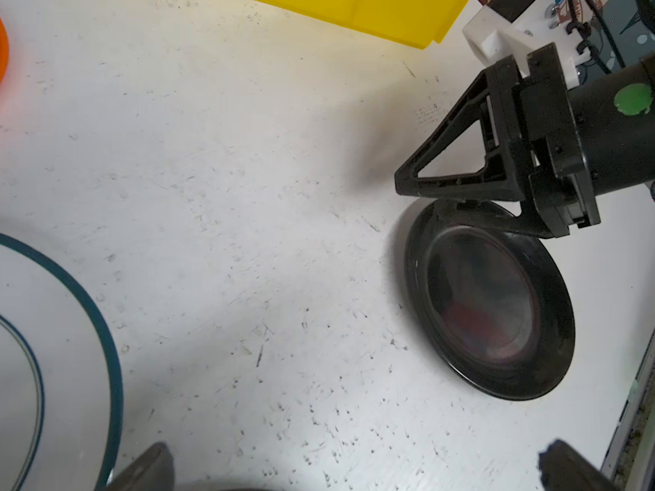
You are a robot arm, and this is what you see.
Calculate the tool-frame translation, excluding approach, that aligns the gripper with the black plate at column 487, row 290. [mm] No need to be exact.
104 mm right, 77 mm down.
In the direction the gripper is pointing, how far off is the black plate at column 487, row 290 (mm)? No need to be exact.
Around 189 mm.
